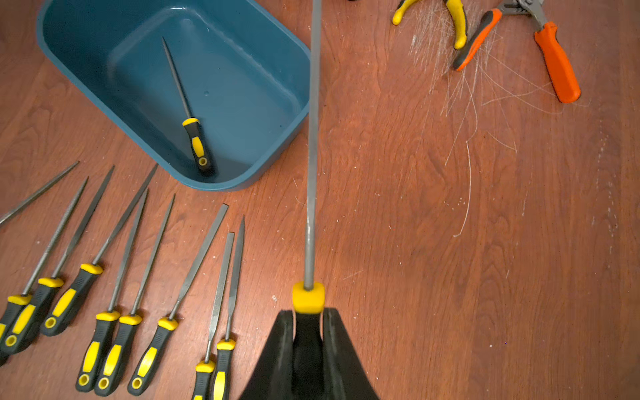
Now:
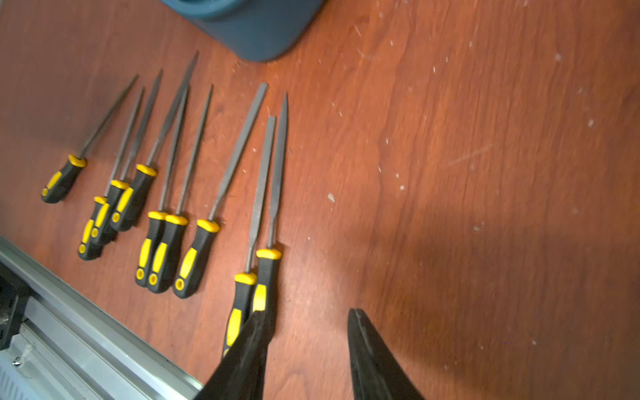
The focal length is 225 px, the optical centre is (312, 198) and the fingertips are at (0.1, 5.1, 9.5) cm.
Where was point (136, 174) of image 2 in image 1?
[79, 273]
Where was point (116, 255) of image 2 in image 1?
[34, 360]
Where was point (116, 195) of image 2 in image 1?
[45, 295]
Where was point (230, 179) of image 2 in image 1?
[191, 282]
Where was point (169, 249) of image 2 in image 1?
[123, 350]
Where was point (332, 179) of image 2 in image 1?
[275, 284]
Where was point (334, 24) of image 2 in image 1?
[280, 174]
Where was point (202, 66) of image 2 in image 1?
[164, 175]
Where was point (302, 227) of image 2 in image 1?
[252, 320]
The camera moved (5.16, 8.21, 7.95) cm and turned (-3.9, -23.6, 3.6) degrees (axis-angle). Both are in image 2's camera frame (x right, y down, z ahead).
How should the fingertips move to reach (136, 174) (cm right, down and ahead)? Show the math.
Match in image 1: (79, 273)
Lens distortion: small
Corrected for the turn = (79, 273) rotated by (3.9, 23.6, -3.6) degrees = (224, 248)
Parallax in x = 224 − 136 = 88 px
Pixels from centre = 224 − 312 = -88 px
Depth = (focal length × move right − pixels from centre × move ahead) / parallax = (225 × 5.16 − (-88) × 7.95) / 88 = (1161 − (-699.6)) / 88 = 1860.6 / 88 = 21.1 cm
Right of the camera ≈ -16.6 cm
Down from the camera ≈ -2.1 cm
Offset = (right, down, depth) − fingertips = (-16.6, -2.1, 21.1) − (0.1, 5.1, 9.5) = (-16.7, -7.2, 11.6) cm
Is that point where the fingertips would close? no
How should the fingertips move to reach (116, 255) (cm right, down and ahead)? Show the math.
Match in image 1: (34, 360)
Lens distortion: small
Corrected for the turn = (34, 360) rotated by (3.9, 23.6, -3.6) degrees = (207, 306)
Parallax in x = 207 − 116 = 91 px
Pixels from centre = 207 − 312 = -105 px
Depth = (focal length × move right − pixels from centre × move ahead) / parallax = (225 × 5.16 − (-105) × 7.95) / 91 = (1161 − (-834.75)) / 91 = 1995.75 / 91 = 21.9 cm
Right of the camera ≈ -19.2 cm
Down from the camera ≈ 5.3 cm
Offset = (right, down, depth) − fingertips = (-19.2, 5.3, 21.9) − (0.1, 5.1, 9.5) = (-19.3, 0.2, 12.4) cm
Is that point where the fingertips would close? no
